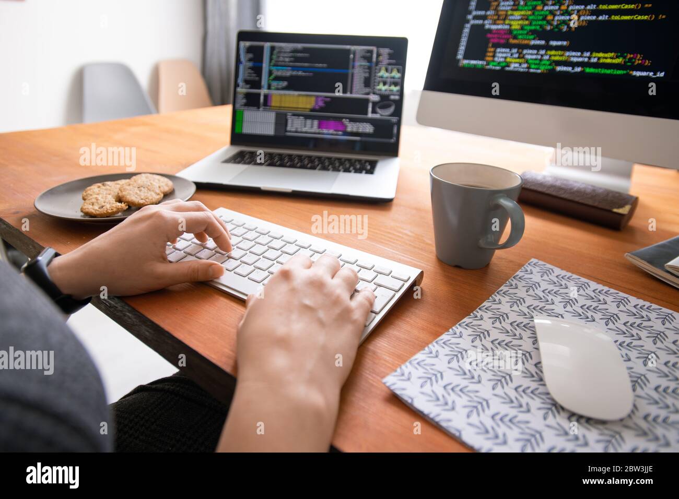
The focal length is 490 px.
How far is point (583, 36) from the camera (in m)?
0.592
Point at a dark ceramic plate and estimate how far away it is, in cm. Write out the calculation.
Location: (74, 189)
Endpoints: (34, 204), (195, 187)
Size in pixels = √((195 - 34)² + (204 - 187)²) = 162 px
Physical size ≈ 19.5 cm
Distance from the camera = focal length × physical size / size in pixels = 490 × 19.5 / 162 = 59.0 cm
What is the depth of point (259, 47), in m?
0.783
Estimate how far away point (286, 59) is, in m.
0.777
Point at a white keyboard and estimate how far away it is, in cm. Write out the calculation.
Location: (280, 248)
Endpoints: (168, 242), (419, 283)
Size in pixels = √((419 - 168)² + (283 - 242)²) = 254 px
Physical size ≈ 25.3 cm
Distance from the camera = focal length × physical size / size in pixels = 490 × 25.3 / 254 = 48.8 cm
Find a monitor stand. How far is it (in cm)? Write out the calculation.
Location: (597, 175)
Endpoints: (545, 169), (631, 176)
Size in pixels = √((631 - 545)² + (176 - 169)²) = 86 px
Physical size ≈ 12.3 cm
Distance from the camera = focal length × physical size / size in pixels = 490 × 12.3 / 86 = 70.1 cm
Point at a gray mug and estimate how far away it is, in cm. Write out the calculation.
Location: (474, 212)
Endpoints: (470, 268), (478, 164)
Size in pixels = √((478 - 470)² + (268 - 164)²) = 104 px
Physical size ≈ 10.2 cm
Distance from the camera = focal length × physical size / size in pixels = 490 × 10.2 / 104 = 48.1 cm
